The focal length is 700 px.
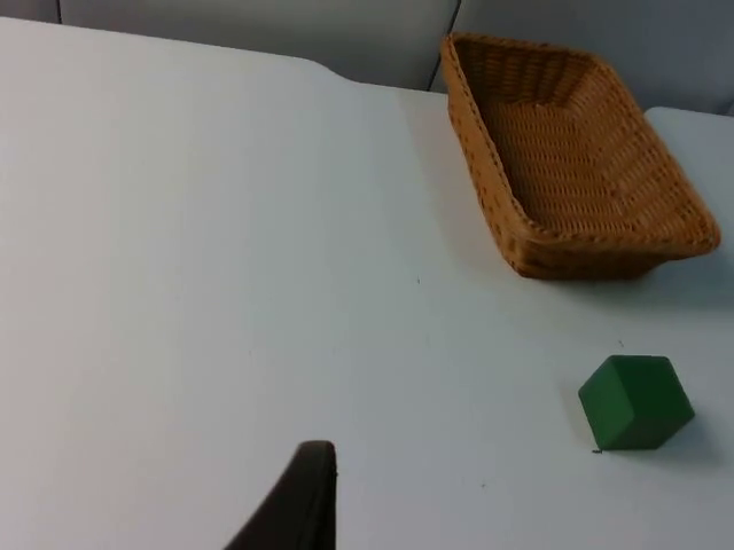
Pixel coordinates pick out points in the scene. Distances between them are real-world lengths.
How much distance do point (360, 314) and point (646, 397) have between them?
0.211m

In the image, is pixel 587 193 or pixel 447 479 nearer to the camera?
pixel 447 479

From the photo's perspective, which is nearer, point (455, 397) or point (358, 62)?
point (455, 397)

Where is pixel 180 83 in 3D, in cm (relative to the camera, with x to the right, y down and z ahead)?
(-18.1, -19.4, 67.1)

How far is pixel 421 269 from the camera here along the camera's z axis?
0.587 meters

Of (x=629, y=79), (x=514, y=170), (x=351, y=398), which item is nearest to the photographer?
(x=351, y=398)

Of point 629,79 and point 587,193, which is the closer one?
point 587,193

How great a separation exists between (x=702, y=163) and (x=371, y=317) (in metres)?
0.493

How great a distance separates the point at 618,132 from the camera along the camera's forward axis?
0.721 m

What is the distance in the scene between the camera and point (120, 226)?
0.539 m

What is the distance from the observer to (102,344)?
0.469 m

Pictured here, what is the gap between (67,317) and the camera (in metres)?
0.476

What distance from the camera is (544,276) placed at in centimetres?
61.1

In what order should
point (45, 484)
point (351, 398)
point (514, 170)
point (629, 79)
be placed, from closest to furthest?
point (45, 484) < point (351, 398) < point (514, 170) < point (629, 79)

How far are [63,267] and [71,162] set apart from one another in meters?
0.113

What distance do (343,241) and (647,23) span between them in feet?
1.582

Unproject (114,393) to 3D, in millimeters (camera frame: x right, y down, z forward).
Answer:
(-163, 67, 448)

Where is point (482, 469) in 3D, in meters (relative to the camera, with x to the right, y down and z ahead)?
(0.075, 0.123, 0.478)

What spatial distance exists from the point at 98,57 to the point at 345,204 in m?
0.277

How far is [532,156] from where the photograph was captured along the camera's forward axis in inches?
28.44

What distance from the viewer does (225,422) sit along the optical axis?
45.4cm

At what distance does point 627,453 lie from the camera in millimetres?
516

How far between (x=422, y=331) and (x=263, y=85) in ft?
1.043
